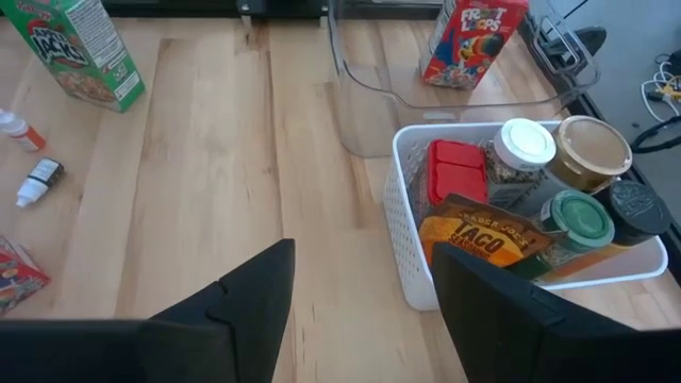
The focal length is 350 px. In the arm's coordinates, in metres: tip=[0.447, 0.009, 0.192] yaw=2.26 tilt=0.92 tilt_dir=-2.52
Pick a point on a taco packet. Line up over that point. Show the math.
Taco packet: pixel (475, 236)
Where the gripper would land: (328, 346)
Error right in the picture ~ 0.102 m
Error up in the picture ~ 0.065 m
Picture right, in the arm's axes = (cos(yaw), sin(yaw)) = (cos(2.26), sin(2.26)) = (-0.636, 0.772)
Picture up, in the arm's axes = (-sin(yaw), cos(yaw)) = (-0.772, -0.636)
Move = error right * picture right + error up * picture up = 0.102 * (-0.636, 0.772) + 0.065 * (-0.772, -0.636) = (-0.115, 0.037) m
New position = tip + move = (0.447, 0.009) + (-0.115, 0.037) = (0.332, 0.046) m
Length of the move = sqrt((-0.115)**2 + 0.037**2) = 0.121 m
Lined up already (within 0.02 m)? 0.121 >= 0.02, so no
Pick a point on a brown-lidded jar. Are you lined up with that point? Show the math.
Brown-lidded jar: pixel (591, 144)
Where the gripper would land: (328, 346)
Error right in the picture ~ 0.197 m
Error up in the picture ~ 0.134 m
Picture right, in the arm's axes = (cos(yaw), sin(yaw)) = (cos(2.26), sin(2.26)) = (-0.636, 0.772)
Picture up, in the arm's axes = (-sin(yaw), cos(yaw)) = (-0.772, -0.636)
Move = error right * picture right + error up * picture up = 0.197 * (-0.636, 0.772) + 0.134 * (-0.772, -0.636) = (-0.229, 0.067) m
New position = tip + move = (0.447, 0.009) + (-0.229, 0.067) = (0.218, 0.076) m
Length of the move = sqrt((-0.229)**2 + 0.067**2) = 0.239 m
Lined up (within 0.02 m)? 0.239 >= 0.02, so no
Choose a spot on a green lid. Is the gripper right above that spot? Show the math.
Green lid: pixel (577, 214)
Where the gripper would land: (328, 346)
Error right in the picture ~ 0.164 m
Error up in the picture ~ 0.072 m
Picture right, in the arm's axes = (cos(yaw), sin(yaw)) = (cos(2.26), sin(2.26)) = (-0.636, 0.772)
Picture up, in the arm's axes = (-sin(yaw), cos(yaw)) = (-0.772, -0.636)
Move = error right * picture right + error up * picture up = 0.164 * (-0.636, 0.772) + 0.072 * (-0.772, -0.636) = (-0.160, 0.081) m
New position = tip + move = (0.447, 0.009) + (-0.160, 0.081) = (0.287, 0.090) m
Length of the move = sqrt((-0.160)**2 + 0.081**2) = 0.179 m
Lined up (within 0.02 m)? 0.179 >= 0.02, so no
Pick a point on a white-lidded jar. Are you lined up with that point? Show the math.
White-lidded jar: pixel (524, 144)
Where the gripper would land: (328, 346)
Error right in the picture ~ 0.142 m
Error up in the picture ~ 0.132 m
Picture right, in the arm's axes = (cos(yaw), sin(yaw)) = (cos(2.26), sin(2.26)) = (-0.636, 0.772)
Picture up, in the arm's axes = (-sin(yaw), cos(yaw)) = (-0.772, -0.636)
Move = error right * picture right + error up * picture up = 0.142 * (-0.636, 0.772) + 0.132 * (-0.772, -0.636) = (-0.192, 0.026) m
New position = tip + move = (0.447, 0.009) + (-0.192, 0.026) = (0.255, 0.035) m
Length of the move = sqrt((-0.192)**2 + 0.026**2) = 0.194 m
Lined up (within 0.02 m)? 0.194 >= 0.02, so no
